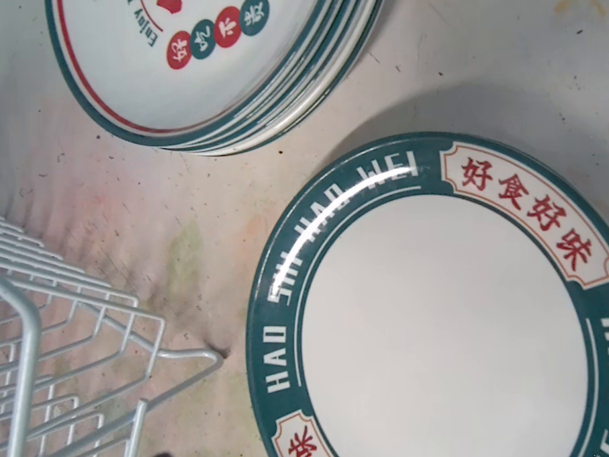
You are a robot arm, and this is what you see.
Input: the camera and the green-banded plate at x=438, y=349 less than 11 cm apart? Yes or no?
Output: no
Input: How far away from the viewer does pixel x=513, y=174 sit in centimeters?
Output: 16.1
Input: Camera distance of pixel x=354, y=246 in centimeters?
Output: 21.4
